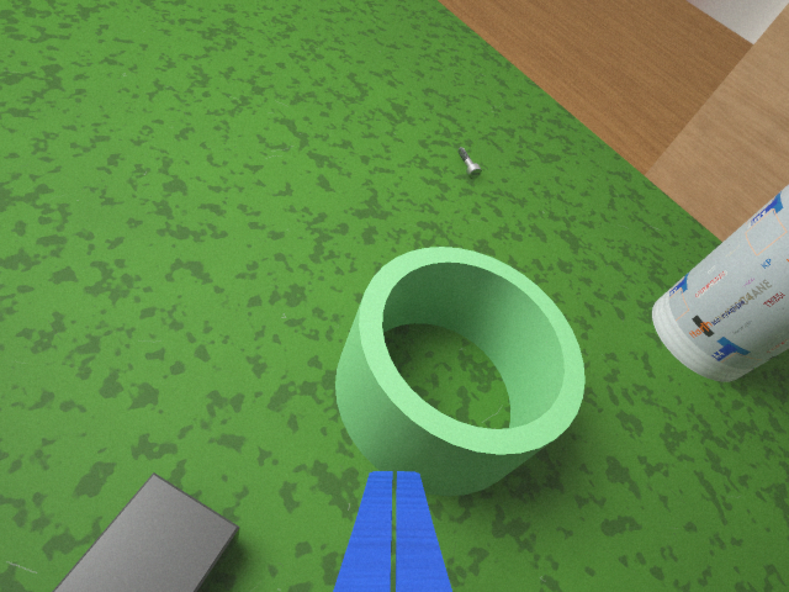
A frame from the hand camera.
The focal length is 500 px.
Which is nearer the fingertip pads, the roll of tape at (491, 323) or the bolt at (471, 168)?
The roll of tape.

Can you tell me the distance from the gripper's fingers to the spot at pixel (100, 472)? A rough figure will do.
12 centimetres.

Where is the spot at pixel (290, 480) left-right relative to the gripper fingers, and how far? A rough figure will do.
4 centimetres left.

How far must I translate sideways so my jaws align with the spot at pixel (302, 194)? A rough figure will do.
5 centimetres left.

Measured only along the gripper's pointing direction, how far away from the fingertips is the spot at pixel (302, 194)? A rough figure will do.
18 centimetres.

